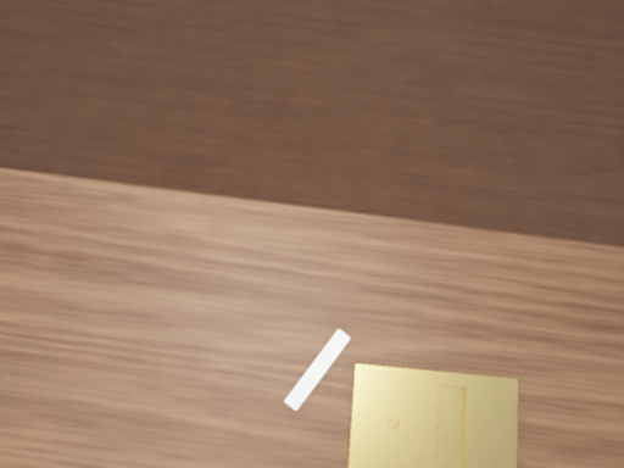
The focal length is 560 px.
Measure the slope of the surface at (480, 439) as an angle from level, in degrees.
0
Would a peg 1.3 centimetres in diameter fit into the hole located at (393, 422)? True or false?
False.
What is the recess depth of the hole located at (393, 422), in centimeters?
0.5
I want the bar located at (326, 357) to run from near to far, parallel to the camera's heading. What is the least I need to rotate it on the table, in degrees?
38
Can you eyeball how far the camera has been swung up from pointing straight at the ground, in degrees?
12
